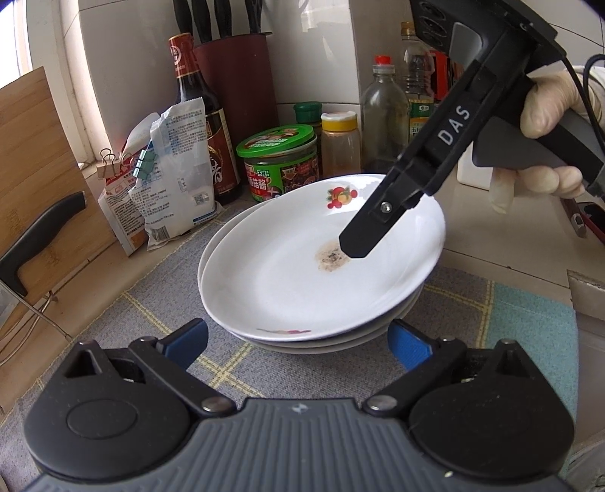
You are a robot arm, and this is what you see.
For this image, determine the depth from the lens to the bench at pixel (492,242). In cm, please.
I'd estimate 24.9 centimeters.
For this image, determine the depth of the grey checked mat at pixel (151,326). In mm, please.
I'd say 221 millimeters.
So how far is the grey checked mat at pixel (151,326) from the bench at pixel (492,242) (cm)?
They're about 34.6 centimeters apart.
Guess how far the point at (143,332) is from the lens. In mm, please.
Around 216 millimeters.
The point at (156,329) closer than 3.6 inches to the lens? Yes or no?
no
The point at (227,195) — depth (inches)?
Its depth is about 14.5 inches.
